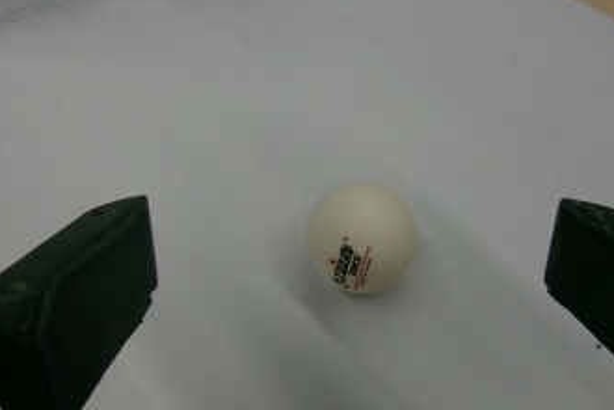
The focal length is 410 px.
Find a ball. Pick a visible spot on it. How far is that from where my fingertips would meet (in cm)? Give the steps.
Where the fingertips would meet: pixel (347, 209), depth ≈ 11.2 cm
Ball: pixel (361, 237), depth ≈ 12.9 cm
Forward = object depth − fingertip depth = 12.9 − 11.2 = 1.7 cm
Right of the fingertips ≈ 0.6 cm
Down from the fingertips ≈ 1.0 cm
Straight-line distance = √(forward² + right² + down²) = √(1.7² + 0.6² + 1.0²) = 2.1 cm
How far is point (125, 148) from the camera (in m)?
0.18
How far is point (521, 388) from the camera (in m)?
0.14
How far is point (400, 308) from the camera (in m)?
0.15
